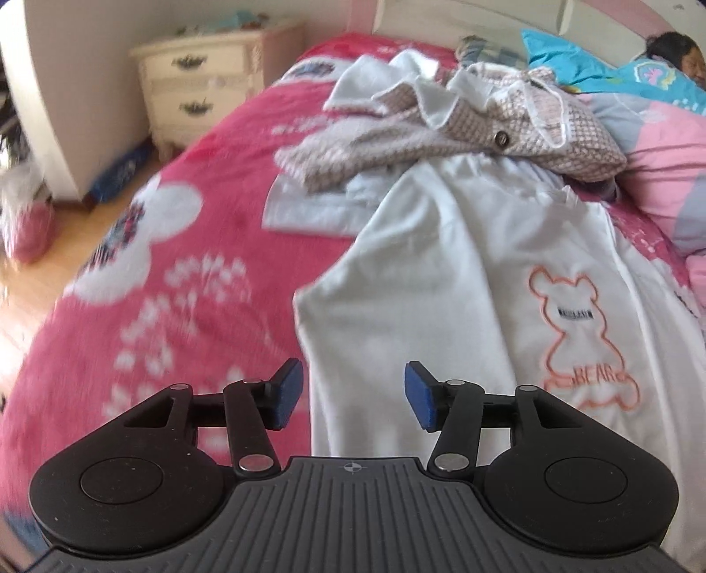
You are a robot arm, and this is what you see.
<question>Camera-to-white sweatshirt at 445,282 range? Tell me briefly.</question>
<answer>29.6 centimetres.</answer>
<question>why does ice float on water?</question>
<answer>Water expands as it freezes, so ice is less dense than liquid water.</answer>
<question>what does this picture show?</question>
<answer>Clothes laid out on a pink floral bed in a bedroom, with a black gripper with blue-grey fingertips in the foreground.</answer>
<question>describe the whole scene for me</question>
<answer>A bedroom seen from just above a black two-fingered gripper, with a bed covered in a pink-red floral sheet. A white top with an orange bear outline is spread on the bed, with a checked garment with a dark button behind it and pillows or bedding at the top right. A cream nightstand with drawers stands on the wooden floor at the back left.</answer>
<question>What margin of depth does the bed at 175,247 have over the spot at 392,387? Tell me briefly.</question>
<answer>6.3 centimetres behind.</answer>
